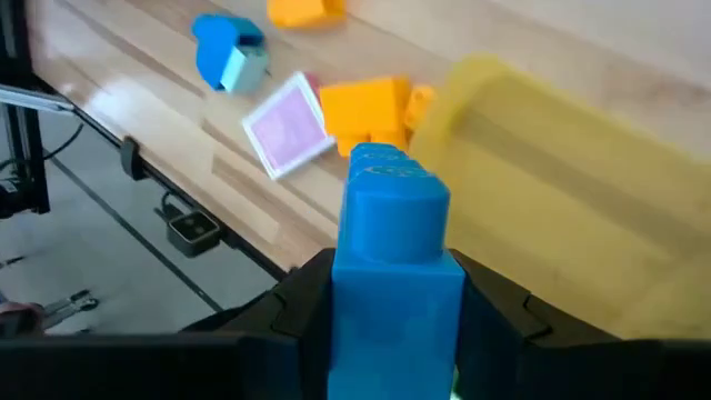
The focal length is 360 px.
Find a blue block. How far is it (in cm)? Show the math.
Position in the image: (396, 272)
Edges: (332, 270), (463, 275)
Size in the image = √((463 − 332)² + (275 − 270)²) = 131 px
Real size ≈ 3.1 cm
Distance from the camera = focal length × real size / size in the image = 360 × 3.1 / 131 = 8.5 cm
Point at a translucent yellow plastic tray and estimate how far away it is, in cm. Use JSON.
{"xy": [581, 210], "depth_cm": 24.5}
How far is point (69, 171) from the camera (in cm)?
251.6
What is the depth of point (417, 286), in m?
0.083
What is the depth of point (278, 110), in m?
0.325
